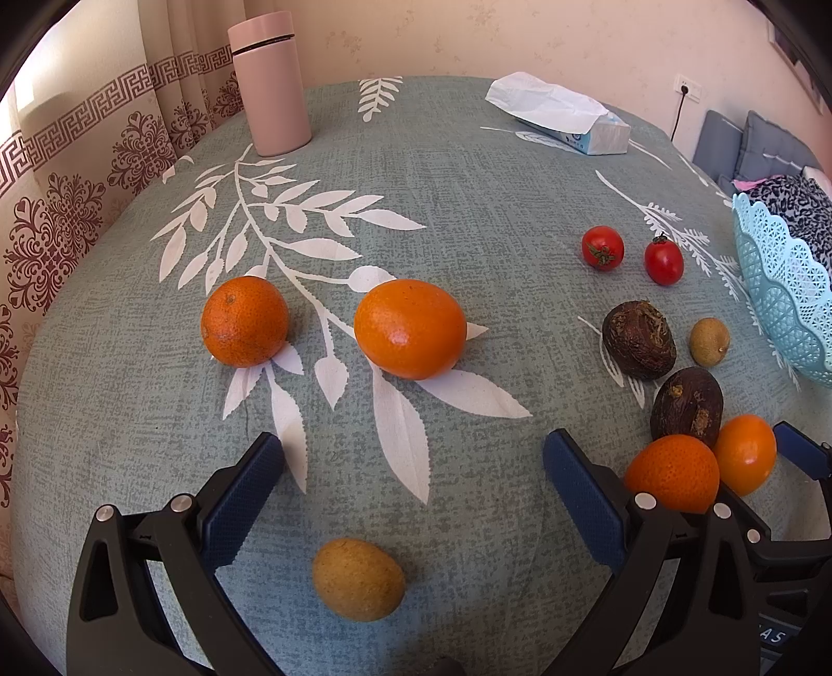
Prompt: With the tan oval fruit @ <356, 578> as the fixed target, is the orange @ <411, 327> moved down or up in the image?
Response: down

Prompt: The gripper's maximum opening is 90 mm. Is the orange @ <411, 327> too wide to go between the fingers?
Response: no

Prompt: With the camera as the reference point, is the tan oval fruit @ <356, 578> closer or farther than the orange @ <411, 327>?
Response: closer

